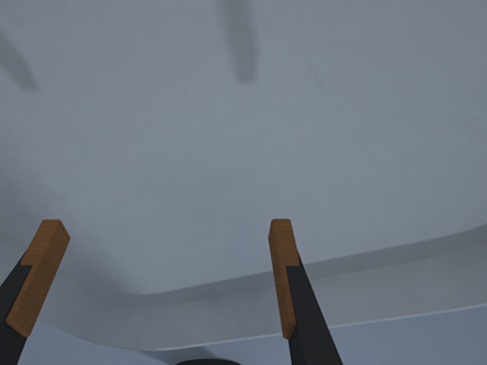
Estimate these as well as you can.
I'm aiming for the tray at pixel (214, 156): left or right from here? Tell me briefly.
From what I can see, right.
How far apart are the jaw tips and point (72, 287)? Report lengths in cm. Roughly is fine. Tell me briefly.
14 cm from the fingertips.
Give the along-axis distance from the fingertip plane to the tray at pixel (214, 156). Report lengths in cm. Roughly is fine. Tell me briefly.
4 cm ahead.
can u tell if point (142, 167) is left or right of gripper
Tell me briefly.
Going by the photo, left.
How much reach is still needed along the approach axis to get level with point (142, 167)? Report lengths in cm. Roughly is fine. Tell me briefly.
Around 4 cm to go.
